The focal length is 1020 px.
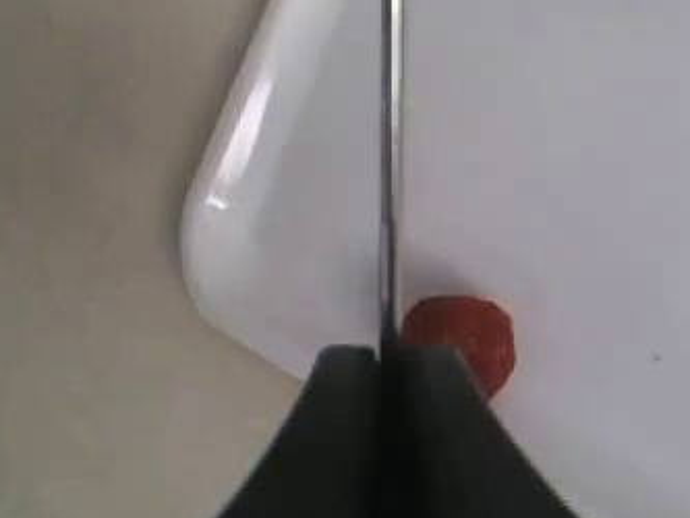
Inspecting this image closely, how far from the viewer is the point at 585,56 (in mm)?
234

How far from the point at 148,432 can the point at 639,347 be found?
140mm

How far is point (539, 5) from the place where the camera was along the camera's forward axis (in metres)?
0.242

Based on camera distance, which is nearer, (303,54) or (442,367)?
(442,367)

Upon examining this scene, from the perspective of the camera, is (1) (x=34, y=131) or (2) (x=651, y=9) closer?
(2) (x=651, y=9)

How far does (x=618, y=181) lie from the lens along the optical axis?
22.6cm

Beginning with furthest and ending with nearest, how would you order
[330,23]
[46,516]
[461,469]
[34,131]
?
1. [34,131]
2. [46,516]
3. [330,23]
4. [461,469]

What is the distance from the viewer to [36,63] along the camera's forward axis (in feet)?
1.123

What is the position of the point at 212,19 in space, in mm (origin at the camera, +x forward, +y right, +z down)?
(302, -40, -72)

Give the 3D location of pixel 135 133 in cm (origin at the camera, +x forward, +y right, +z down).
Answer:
(31.2, -6.4, -3.8)

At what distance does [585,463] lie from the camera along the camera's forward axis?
0.731 feet

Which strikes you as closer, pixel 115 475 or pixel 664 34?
pixel 664 34

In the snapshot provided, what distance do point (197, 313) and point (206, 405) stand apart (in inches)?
0.98

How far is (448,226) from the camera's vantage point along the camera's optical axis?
0.248 m

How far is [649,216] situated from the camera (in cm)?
22.2

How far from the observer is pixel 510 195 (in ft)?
0.789

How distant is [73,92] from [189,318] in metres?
0.092

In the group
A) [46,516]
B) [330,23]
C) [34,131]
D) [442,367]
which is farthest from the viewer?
[34,131]

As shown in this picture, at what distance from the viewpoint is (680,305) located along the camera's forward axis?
21.6 cm

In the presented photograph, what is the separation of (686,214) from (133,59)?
0.180 meters

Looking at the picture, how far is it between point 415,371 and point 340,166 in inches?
6.40

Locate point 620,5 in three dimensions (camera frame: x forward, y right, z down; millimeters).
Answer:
(231, 64, -59)

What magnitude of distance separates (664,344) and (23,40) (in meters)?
0.239
